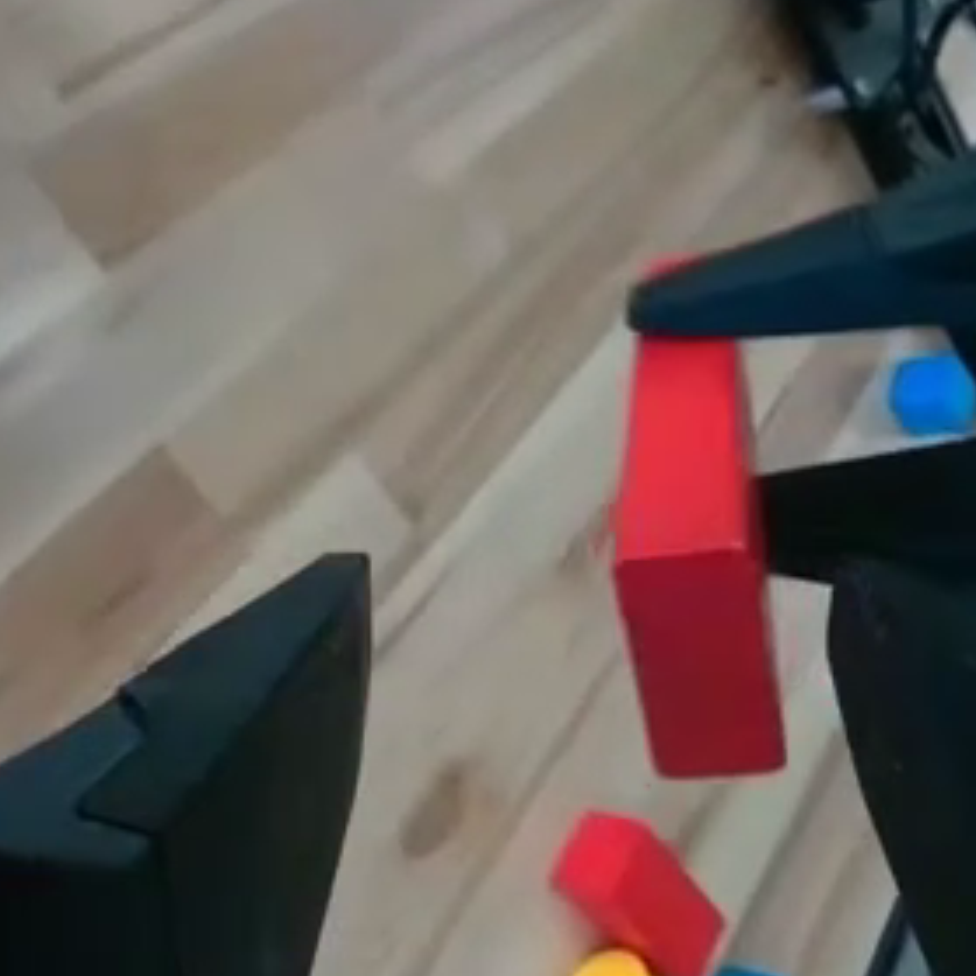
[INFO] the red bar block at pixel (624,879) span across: 3.6 cm
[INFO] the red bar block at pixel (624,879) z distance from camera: 38.5 cm
